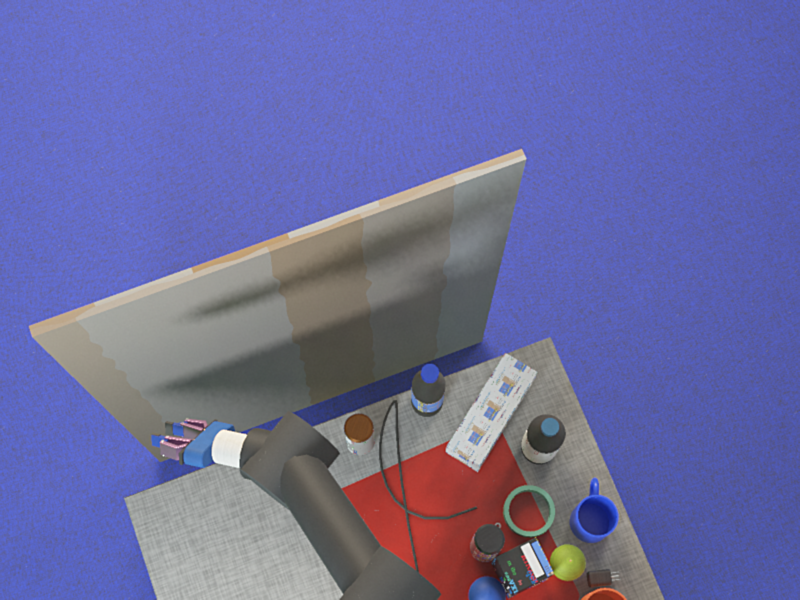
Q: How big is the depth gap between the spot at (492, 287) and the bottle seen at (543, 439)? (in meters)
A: Approx. 0.64 metres
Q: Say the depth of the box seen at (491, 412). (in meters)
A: Approx. 2.38 metres
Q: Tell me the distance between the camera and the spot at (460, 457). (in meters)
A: Approx. 2.38 metres
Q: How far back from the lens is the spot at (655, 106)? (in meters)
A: Approx. 3.55 metres
